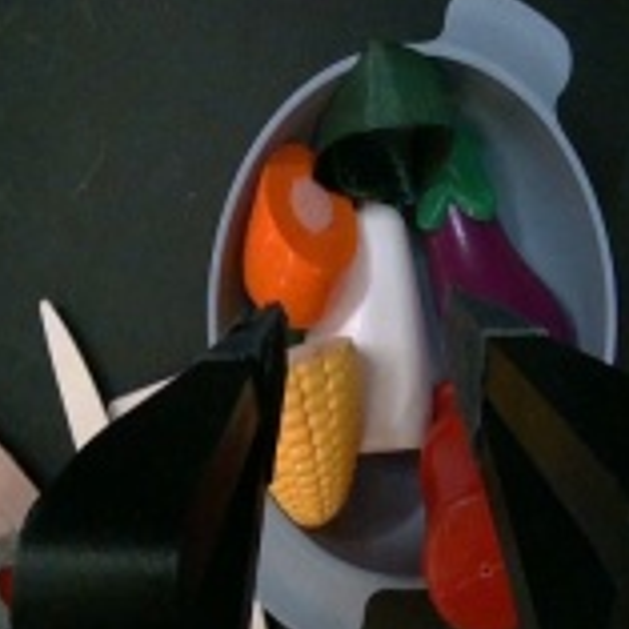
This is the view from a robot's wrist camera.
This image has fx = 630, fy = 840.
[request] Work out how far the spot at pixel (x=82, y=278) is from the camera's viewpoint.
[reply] ~24.8 centimeters
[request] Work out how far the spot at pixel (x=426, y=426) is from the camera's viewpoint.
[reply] ~19.7 centimeters
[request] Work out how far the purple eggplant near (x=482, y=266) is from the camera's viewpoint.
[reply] ~19.6 centimeters
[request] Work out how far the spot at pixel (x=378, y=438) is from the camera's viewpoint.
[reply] ~19.4 centimeters
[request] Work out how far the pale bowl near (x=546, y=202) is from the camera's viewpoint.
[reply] ~19.3 centimeters
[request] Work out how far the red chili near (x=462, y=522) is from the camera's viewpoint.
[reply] ~15.3 centimeters
